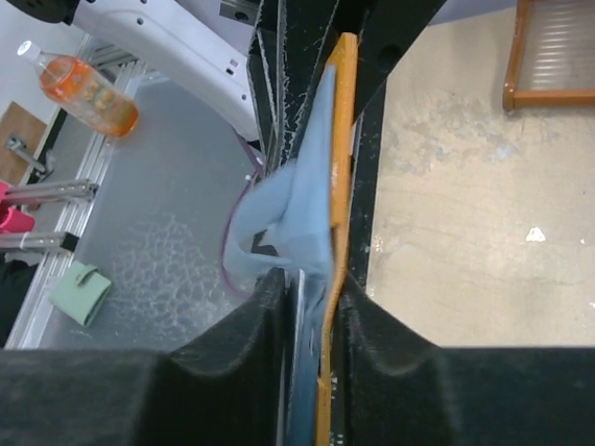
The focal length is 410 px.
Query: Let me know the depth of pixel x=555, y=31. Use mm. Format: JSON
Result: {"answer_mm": 499}
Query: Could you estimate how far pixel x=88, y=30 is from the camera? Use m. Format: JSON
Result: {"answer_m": 0.360}
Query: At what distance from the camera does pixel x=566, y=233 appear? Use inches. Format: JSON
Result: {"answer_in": 15.9}
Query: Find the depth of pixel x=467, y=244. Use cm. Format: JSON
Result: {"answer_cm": 44.5}
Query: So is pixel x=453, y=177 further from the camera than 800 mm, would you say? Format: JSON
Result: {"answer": false}
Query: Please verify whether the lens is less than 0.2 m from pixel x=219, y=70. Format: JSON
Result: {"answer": false}
